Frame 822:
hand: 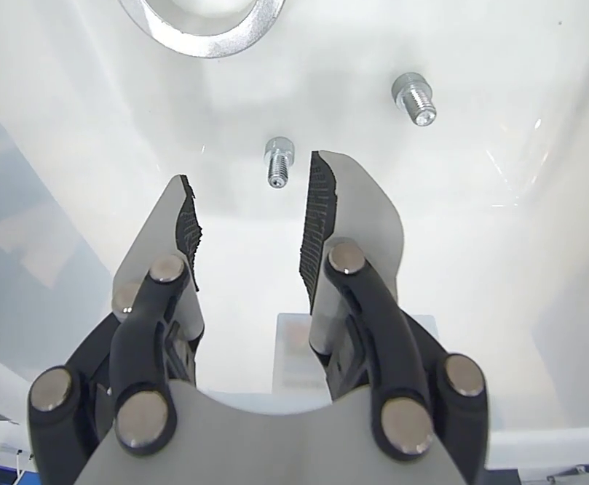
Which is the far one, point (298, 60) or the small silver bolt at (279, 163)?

the small silver bolt at (279, 163)

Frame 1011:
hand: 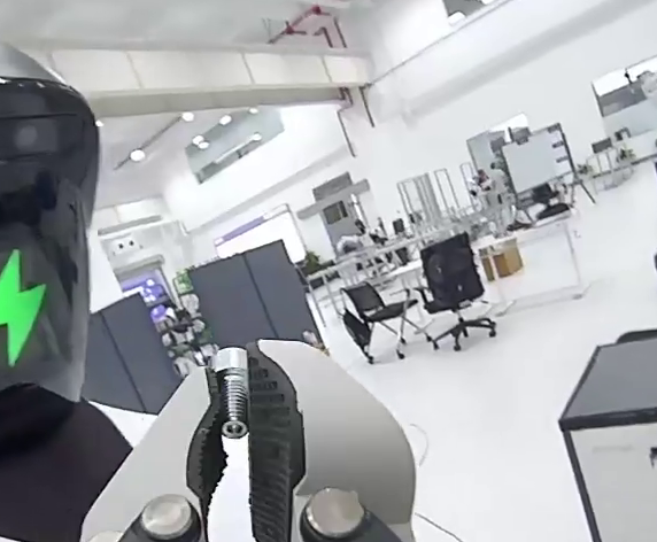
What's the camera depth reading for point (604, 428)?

about 90.4 centimetres

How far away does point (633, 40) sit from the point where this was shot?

about 692.4 centimetres

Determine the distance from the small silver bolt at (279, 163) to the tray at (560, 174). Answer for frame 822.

about 12.2 centimetres

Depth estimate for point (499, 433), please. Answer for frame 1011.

about 321.8 centimetres

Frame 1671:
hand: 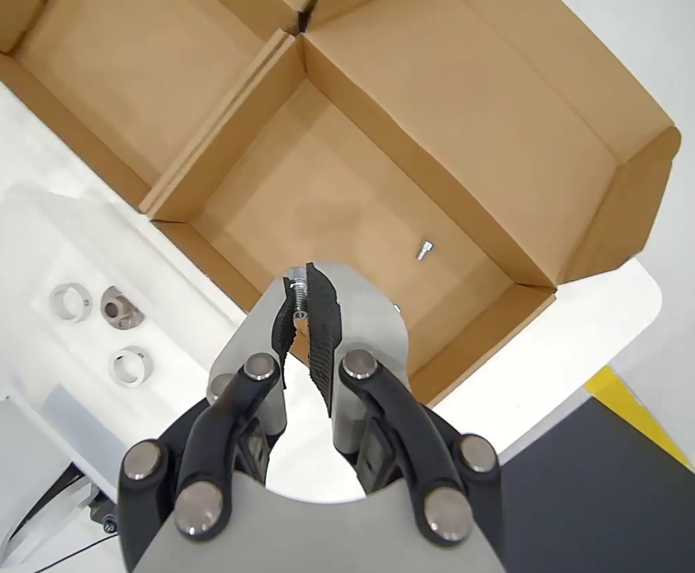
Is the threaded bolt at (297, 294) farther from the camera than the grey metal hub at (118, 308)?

no

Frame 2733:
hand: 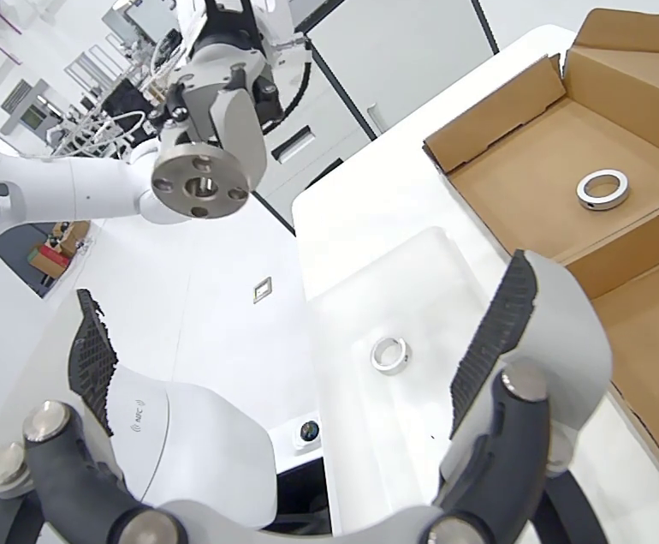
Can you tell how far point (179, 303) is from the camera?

about 283.8 centimetres

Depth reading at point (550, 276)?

about 8.8 centimetres

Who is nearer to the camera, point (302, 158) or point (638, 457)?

point (638, 457)

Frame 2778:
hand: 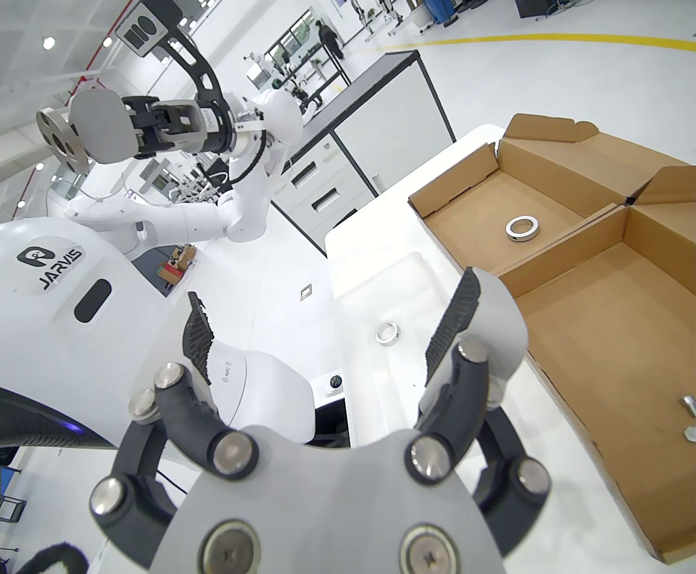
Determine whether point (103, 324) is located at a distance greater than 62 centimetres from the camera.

no

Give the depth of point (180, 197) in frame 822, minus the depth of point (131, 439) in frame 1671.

-30.2 centimetres

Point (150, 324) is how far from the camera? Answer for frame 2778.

about 38.4 centimetres

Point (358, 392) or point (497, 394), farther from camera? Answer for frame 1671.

point (497, 394)

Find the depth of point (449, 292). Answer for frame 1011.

about 470.8 centimetres

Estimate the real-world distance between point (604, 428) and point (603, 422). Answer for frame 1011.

about 1.2 centimetres

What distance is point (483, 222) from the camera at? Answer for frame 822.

about 17.2 centimetres

